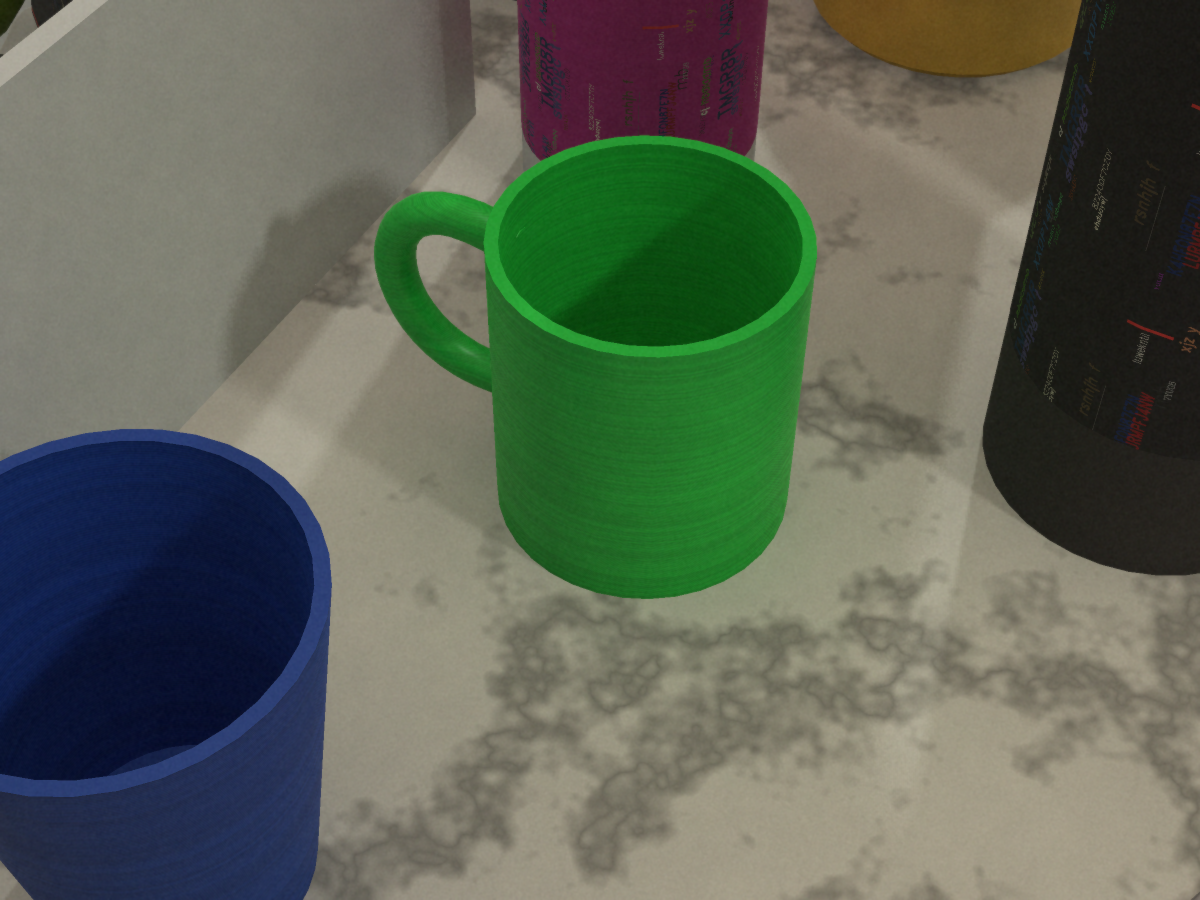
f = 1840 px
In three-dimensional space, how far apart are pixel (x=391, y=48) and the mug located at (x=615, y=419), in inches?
6.1in.
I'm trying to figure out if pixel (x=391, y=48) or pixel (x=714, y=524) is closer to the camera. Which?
Pixel (x=714, y=524).
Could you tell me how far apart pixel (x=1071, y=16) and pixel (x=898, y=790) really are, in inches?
10.6in.
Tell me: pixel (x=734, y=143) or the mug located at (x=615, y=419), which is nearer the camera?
The mug located at (x=615, y=419).
